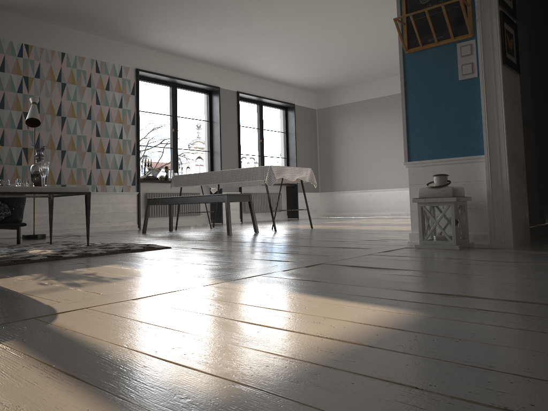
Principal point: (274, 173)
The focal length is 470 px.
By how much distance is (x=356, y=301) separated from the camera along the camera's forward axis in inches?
57.8

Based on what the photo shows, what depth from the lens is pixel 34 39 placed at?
6580mm

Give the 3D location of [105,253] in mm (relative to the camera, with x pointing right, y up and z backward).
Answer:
(-1166, -560, -3279)

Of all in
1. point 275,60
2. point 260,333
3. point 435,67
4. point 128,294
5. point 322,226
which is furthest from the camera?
point 275,60

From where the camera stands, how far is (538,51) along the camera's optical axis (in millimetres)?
5886

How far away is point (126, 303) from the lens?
1.54 meters

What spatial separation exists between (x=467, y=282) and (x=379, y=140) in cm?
885

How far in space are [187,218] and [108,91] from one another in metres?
2.67

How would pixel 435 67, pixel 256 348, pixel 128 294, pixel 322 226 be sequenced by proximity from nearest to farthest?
pixel 256 348, pixel 128 294, pixel 435 67, pixel 322 226

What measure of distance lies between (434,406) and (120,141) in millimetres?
7326

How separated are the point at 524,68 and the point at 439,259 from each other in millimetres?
3800

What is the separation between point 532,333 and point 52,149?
6.75 metres

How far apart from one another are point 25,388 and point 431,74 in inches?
126

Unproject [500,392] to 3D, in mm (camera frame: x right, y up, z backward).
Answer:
(353, -343, -740)

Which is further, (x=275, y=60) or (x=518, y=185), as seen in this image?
(x=275, y=60)

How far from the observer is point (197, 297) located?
5.26 feet

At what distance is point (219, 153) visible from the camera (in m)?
9.01

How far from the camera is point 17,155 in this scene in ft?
20.7

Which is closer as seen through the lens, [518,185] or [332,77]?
[518,185]

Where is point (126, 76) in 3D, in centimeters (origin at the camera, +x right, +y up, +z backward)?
(-238, 155, -764)

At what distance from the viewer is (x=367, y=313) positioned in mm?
1297

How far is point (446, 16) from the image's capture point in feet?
10.5
